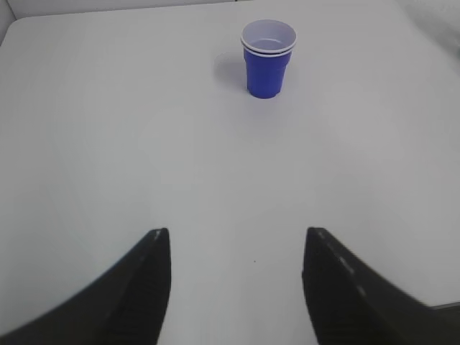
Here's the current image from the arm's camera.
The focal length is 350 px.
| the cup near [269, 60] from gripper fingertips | 360 mm. |
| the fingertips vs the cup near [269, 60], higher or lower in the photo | Lower. |
